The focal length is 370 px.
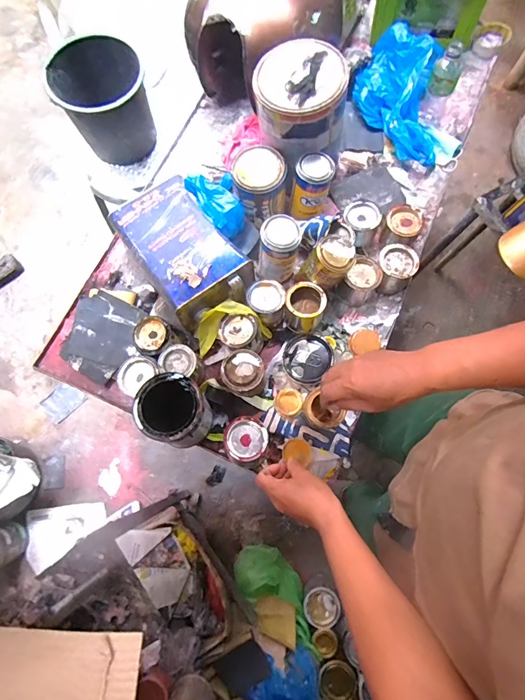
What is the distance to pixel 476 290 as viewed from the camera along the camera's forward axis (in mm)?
1392

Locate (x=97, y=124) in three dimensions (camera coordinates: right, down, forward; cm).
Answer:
(-43.4, -59.2, 96.9)

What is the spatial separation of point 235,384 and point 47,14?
1756 mm

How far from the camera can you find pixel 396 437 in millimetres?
771

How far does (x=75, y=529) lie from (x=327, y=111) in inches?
55.41

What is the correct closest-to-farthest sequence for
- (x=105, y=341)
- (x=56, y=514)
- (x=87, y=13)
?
(x=105, y=341)
(x=56, y=514)
(x=87, y=13)

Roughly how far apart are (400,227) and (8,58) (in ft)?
6.800

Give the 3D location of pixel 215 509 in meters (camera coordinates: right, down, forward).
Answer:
(-0.159, 0.535, 1.240)

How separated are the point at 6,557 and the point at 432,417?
4.278 feet

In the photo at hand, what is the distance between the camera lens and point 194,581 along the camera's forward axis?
40.05 inches

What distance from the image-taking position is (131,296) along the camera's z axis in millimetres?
721

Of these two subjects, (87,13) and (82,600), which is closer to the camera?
(82,600)

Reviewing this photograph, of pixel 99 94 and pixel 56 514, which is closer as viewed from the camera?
pixel 99 94

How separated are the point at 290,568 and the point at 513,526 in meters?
1.021

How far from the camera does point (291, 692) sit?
0.957m

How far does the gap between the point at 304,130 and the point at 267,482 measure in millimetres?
602

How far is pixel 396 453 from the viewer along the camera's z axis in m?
0.737

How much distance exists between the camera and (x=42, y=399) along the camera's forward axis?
53.76 inches

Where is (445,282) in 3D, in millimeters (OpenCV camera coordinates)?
(698, -259, 1409)

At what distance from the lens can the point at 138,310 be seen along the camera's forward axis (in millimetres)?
716

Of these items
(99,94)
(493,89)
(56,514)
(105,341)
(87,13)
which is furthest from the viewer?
(493,89)

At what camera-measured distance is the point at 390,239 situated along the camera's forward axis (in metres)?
0.755

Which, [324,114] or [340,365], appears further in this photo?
[324,114]
